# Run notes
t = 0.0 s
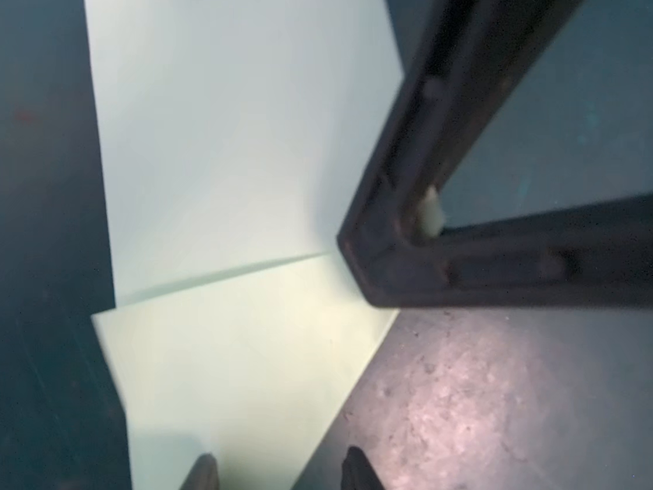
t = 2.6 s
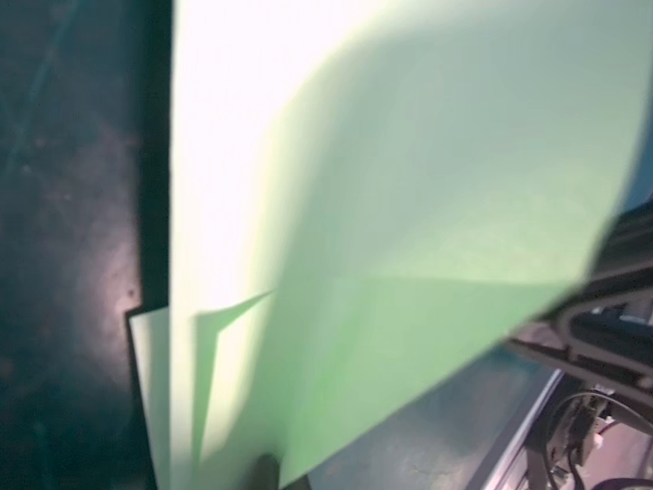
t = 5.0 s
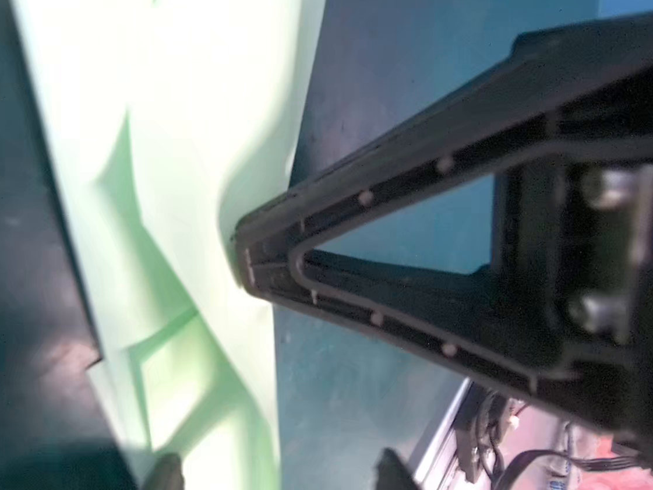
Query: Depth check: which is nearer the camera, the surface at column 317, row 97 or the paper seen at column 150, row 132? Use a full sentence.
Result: Weighing the surface at column 317, row 97 against the paper seen at column 150, row 132 for camera distance, the nearer is the paper seen at column 150, row 132.
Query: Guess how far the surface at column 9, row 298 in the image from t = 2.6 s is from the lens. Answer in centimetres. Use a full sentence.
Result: The distance between the camera and the surface at column 9, row 298 in the image from t = 2.6 s comes out to 5.2 cm.
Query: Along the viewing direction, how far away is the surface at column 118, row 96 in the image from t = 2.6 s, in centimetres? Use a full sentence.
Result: The distance from the camera to the surface at column 118, row 96 in the image from t = 2.6 s is 5.5 cm.
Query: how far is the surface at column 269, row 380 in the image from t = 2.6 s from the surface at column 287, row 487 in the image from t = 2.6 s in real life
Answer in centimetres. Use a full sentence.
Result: The distance of the surface at column 287, row 487 in the image from t = 2.6 s from the surface at column 269, row 380 in the image from t = 2.6 s is about 2.0 cm.
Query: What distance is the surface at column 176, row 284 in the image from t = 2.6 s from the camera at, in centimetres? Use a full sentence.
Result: The surface at column 176, row 284 in the image from t = 2.6 s lies at roughly 6.9 cm from the camera.
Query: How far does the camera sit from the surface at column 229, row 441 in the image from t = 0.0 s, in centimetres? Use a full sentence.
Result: Looking through the camera, the surface at column 229, row 441 in the image from t = 0.0 s is about 11.4 cm away.
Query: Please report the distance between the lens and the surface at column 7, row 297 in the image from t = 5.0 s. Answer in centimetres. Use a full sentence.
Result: Seen from the camera, the surface at column 7, row 297 in the image from t = 5.0 s lies at a depth of 6.0 cm.
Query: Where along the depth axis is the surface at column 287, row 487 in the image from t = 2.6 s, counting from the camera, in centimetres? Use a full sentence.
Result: Relative to the camera, the surface at column 287, row 487 in the image from t = 2.6 s sits at a depth of 8.0 cm.
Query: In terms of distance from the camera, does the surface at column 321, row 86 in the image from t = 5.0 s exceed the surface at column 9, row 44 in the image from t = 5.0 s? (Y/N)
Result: Y
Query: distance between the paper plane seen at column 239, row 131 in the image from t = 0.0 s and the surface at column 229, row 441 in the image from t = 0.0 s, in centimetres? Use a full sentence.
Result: A string stretched from the paper plane seen at column 239, row 131 in the image from t = 0.0 s to the surface at column 229, row 441 in the image from t = 0.0 s would measure 8.9 cm.
